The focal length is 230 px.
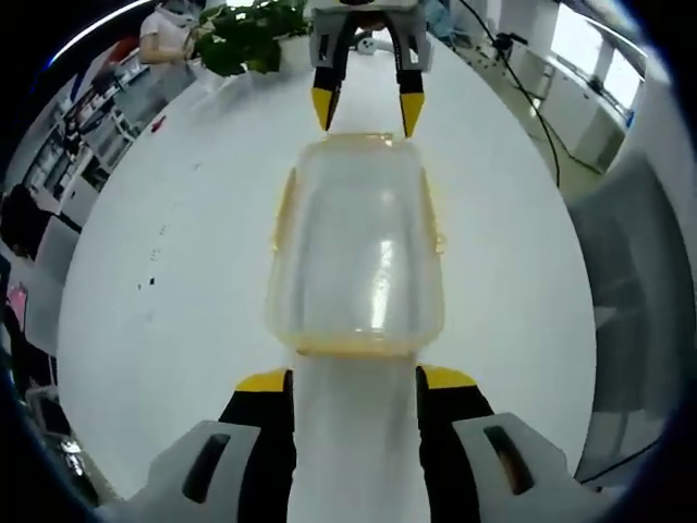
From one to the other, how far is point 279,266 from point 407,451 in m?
0.213

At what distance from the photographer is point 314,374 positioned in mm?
179

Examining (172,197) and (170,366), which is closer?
(170,366)

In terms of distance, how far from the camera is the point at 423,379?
92mm

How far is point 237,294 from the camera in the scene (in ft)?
0.694

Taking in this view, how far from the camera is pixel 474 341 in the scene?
182mm

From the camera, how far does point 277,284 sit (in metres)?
0.214

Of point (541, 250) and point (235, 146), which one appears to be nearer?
point (541, 250)

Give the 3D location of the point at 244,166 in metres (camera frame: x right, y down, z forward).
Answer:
(-0.161, -0.140, 0.290)

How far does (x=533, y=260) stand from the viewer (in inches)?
8.17

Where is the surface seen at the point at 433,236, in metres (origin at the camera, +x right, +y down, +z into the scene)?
(0.081, -0.026, 0.226)

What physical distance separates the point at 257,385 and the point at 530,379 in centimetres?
23.9

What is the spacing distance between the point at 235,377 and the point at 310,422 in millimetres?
82

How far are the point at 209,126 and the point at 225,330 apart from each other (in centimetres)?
44.4

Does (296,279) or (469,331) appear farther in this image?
(296,279)

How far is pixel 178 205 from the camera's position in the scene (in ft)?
0.900

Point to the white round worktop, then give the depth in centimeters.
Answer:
(163, 272), 22.8 centimeters

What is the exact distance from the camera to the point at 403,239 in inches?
8.91

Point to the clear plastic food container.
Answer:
(356, 256)
